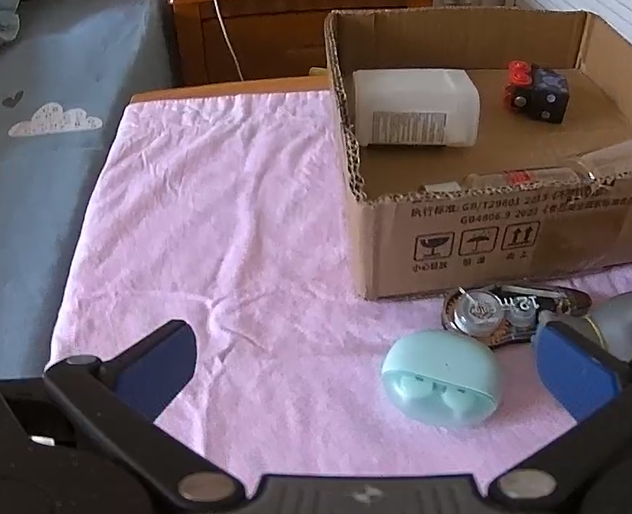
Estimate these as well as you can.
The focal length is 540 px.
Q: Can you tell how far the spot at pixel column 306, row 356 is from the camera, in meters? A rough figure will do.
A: It's roughly 0.28 m from the lens.
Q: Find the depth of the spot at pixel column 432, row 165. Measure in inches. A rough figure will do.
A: Looks like 14 in.
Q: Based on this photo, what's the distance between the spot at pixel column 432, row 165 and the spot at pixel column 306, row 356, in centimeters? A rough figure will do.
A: Looks like 16 cm.
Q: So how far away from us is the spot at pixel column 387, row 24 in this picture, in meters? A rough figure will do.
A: Close to 0.42 m.
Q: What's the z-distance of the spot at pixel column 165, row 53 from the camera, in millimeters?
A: Around 873 mm.
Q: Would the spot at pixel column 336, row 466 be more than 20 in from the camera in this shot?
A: no
